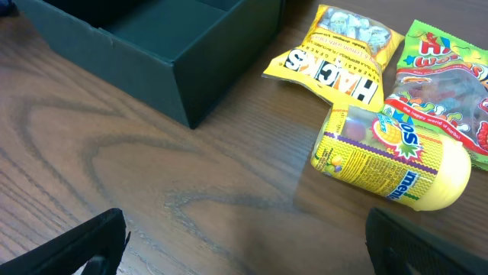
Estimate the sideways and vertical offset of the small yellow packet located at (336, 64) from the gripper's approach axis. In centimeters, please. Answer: Right: 8.8 cm; up: 3.6 cm.
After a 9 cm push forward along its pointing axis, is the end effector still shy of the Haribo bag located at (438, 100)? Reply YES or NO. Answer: YES.
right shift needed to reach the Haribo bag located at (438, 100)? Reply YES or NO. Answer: YES.
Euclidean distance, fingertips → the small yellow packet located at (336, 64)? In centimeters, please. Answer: 19.3 cm.
